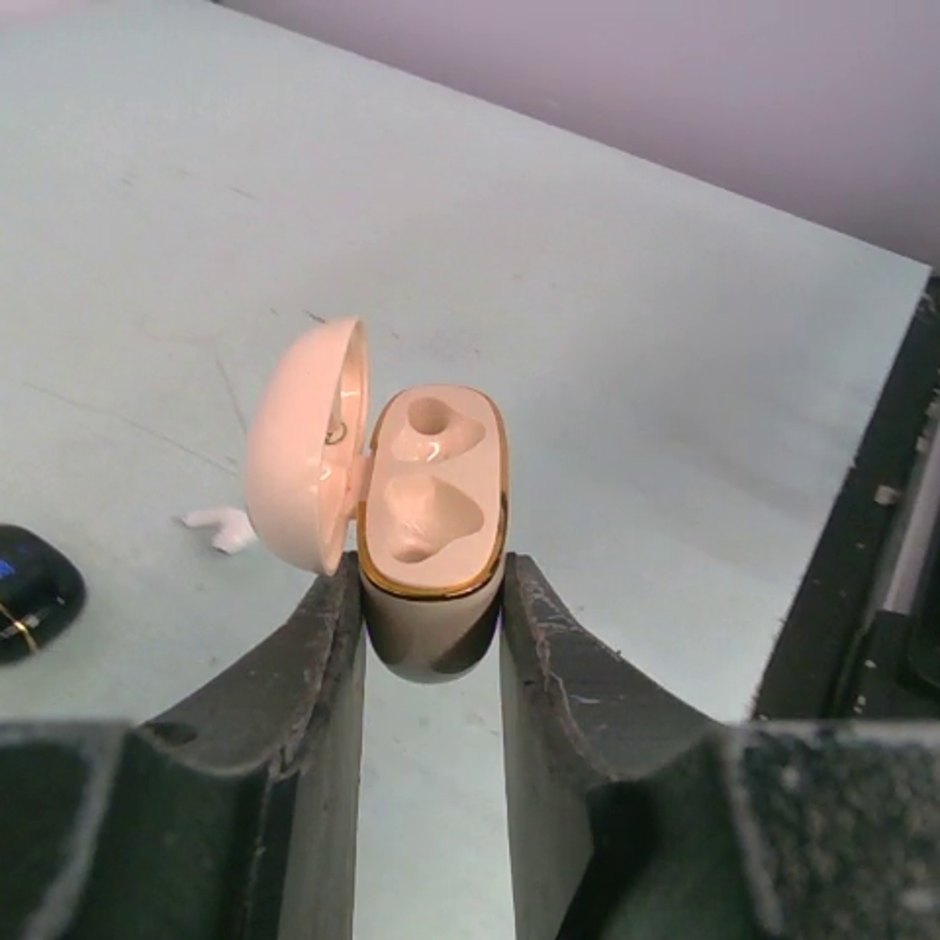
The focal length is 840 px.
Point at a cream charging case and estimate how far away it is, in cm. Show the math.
Position in the image: (418, 488)
Opposite edges: (277, 371), (498, 592)
Span in the image = sqrt((498 - 277)**2 + (592 - 371)**2) = 313 px
Physical span ~ 4.6 cm
Distance from the camera = focal length * physical span / span in the image = 840 * 4.6 / 313 = 12.3 cm
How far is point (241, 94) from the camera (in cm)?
63.2
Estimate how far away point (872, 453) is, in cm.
42.8
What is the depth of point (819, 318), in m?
0.506
